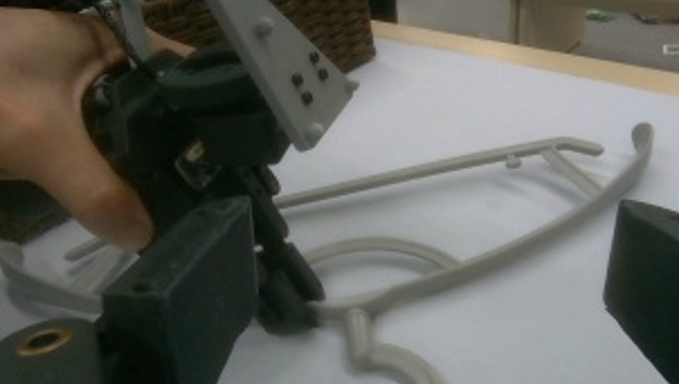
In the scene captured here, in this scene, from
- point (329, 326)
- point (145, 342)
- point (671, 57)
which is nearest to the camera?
point (145, 342)

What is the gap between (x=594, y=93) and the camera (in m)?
0.397

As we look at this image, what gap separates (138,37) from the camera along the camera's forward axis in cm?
22.5

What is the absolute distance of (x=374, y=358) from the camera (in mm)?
226

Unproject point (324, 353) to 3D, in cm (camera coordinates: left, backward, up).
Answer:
(0.6, -23.4, -7.7)

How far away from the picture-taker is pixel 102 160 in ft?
0.685

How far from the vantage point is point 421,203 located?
31.4 centimetres

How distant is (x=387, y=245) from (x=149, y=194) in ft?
0.427

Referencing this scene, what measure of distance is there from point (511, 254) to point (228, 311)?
207mm

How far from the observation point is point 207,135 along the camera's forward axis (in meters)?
0.202

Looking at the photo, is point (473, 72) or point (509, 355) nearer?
point (509, 355)

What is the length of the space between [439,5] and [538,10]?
55.2 centimetres

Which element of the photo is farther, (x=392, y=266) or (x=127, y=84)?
(x=392, y=266)

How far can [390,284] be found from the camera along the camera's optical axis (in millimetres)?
262

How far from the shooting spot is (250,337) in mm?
249

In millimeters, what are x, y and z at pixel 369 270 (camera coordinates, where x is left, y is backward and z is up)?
(-18, -274, -44)

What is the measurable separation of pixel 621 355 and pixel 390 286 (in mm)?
114

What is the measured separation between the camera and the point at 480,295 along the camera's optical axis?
0.805 feet

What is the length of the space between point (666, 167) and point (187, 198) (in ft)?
0.962

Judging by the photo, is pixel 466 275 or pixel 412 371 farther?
pixel 466 275

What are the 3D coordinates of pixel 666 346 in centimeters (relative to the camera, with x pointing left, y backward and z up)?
(-5.6, -7.9, -2.7)

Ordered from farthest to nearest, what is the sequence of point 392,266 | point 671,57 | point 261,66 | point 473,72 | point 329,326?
point 671,57
point 473,72
point 392,266
point 329,326
point 261,66

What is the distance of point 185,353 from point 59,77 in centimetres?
18.3
